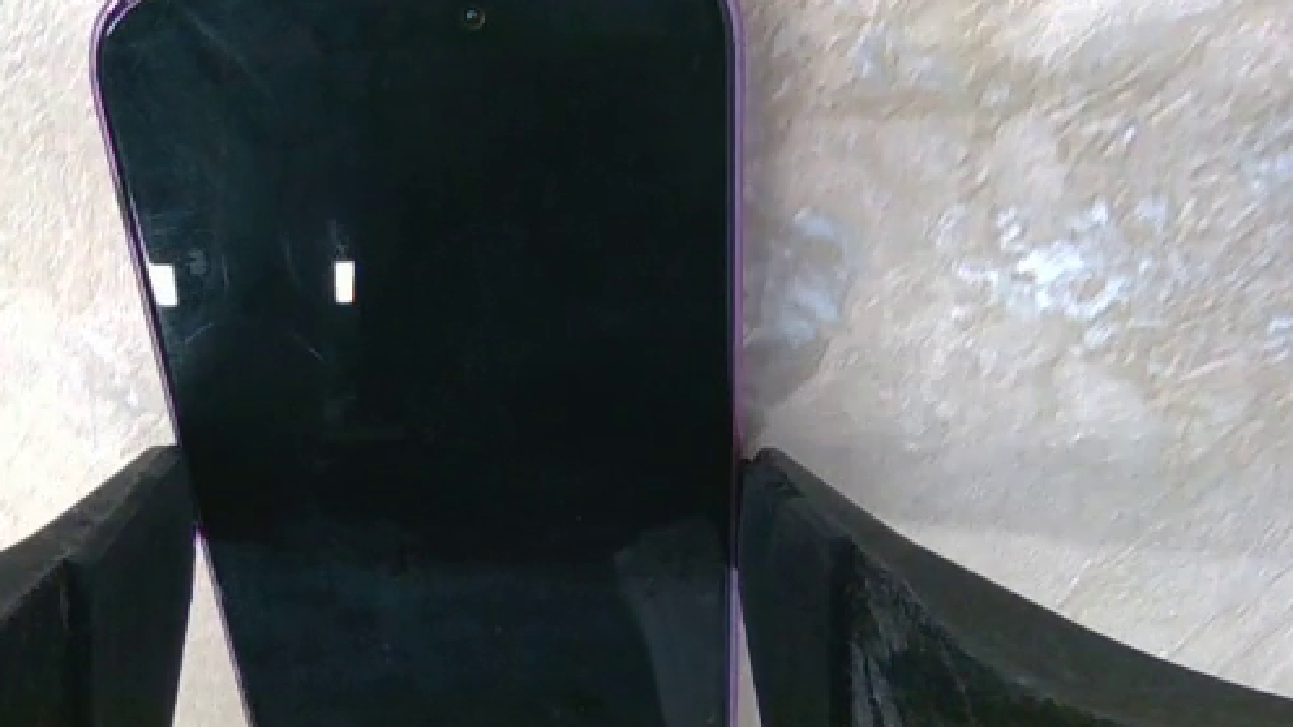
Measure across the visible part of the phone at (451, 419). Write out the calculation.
Real size ≈ 6.9 cm
Edge pixels: (175, 426), (736, 413)
Size in the image = √((736 - 175)² + (426 - 413)²) = 561 px
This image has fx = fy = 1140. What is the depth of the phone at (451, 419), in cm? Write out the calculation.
Distance = focal length · real size / size in the image = 1140 · 6.9 / 561 = 14.0 cm
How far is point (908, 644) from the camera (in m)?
0.09
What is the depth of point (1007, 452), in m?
0.15
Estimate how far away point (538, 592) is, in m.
0.15
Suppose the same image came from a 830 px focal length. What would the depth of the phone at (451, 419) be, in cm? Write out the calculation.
Distance = focal length · real size / size in the image = 830 · 6.9 / 561 = 10.2 cm
